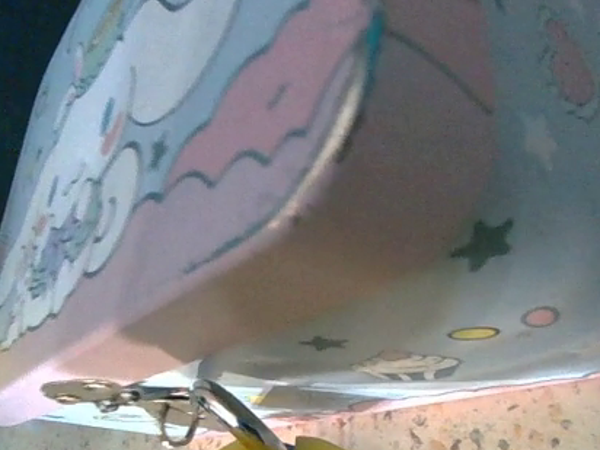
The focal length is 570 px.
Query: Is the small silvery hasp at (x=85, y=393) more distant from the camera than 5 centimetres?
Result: Yep.
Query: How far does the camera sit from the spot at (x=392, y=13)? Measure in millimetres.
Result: 46 millimetres.
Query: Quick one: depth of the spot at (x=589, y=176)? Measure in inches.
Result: 2.6 inches.
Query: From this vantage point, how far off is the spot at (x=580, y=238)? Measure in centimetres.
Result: 6.4 centimetres.
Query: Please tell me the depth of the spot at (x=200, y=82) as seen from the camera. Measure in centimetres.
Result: 6.9 centimetres.
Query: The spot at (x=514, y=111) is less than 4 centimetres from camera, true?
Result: Nope.
